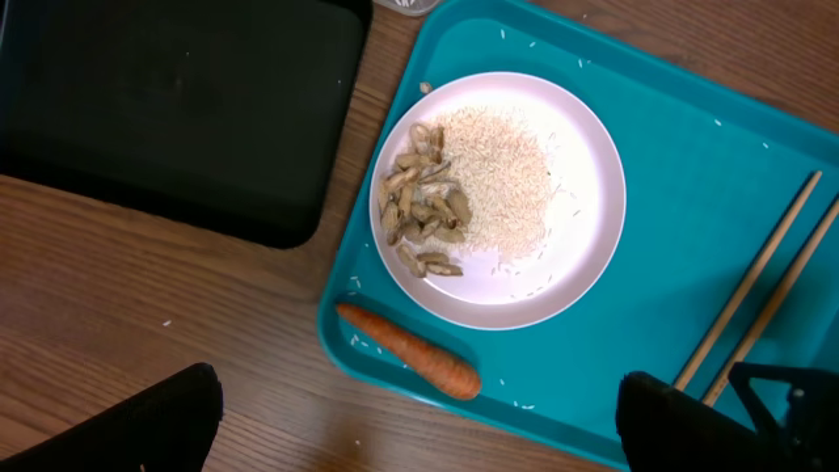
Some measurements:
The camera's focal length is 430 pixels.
does the gripper need to shift left to line up with the white round plate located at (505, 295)
True or false?
false

does the gripper need to shift left to line up with the carrot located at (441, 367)
True or false?
false

Tell me the distance between the camera and the white round plate. Answer in a sentence.
Relative to the camera, the white round plate sits at a depth of 33.5 cm.

Is the gripper going to be short of the carrot even after moving 10 cm in the direction it points? True or false?
true

